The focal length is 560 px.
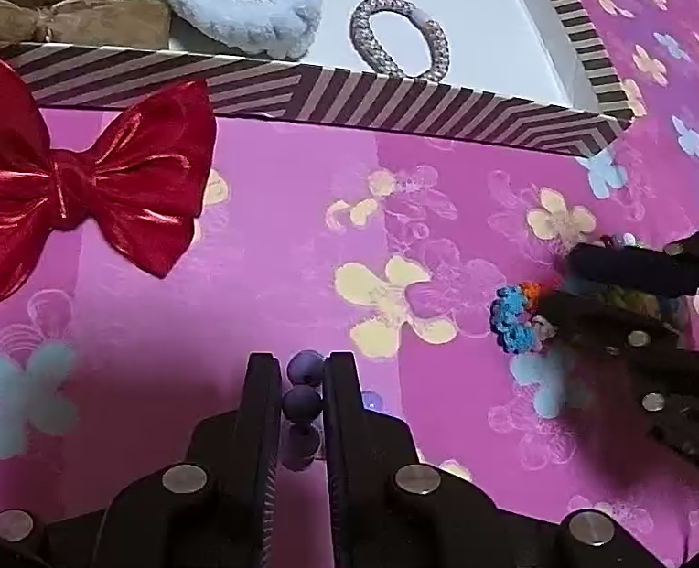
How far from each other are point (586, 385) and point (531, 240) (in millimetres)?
73

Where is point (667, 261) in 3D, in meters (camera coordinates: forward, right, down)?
(0.207, 0.132, -0.006)

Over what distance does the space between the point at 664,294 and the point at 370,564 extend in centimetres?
19.2

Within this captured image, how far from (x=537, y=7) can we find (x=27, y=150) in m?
0.315

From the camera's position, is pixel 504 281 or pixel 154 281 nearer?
pixel 154 281

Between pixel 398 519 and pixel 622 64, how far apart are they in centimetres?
39.1

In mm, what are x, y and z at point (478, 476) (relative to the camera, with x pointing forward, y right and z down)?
(203, 50, 74)

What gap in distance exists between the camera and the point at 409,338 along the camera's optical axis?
0.214 m

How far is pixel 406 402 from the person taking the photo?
0.668 ft

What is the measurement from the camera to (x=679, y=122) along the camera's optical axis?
0.361 metres

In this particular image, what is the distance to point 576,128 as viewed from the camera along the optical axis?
26.0cm

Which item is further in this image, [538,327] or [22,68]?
[538,327]

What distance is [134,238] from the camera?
0.582 ft

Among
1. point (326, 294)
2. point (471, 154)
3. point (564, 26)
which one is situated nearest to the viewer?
point (326, 294)

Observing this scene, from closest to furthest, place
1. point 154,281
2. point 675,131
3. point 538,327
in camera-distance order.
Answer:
1. point 154,281
2. point 538,327
3. point 675,131

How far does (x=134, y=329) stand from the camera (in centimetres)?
17.7

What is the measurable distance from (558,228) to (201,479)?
0.755 ft

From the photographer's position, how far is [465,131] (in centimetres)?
25.3

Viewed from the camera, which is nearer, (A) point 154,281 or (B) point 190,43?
(A) point 154,281

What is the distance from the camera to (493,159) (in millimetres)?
265

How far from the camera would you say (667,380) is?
176mm

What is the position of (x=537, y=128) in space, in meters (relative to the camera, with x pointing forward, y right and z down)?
(0.256, 0.093, -0.073)

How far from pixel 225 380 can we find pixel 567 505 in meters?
0.149
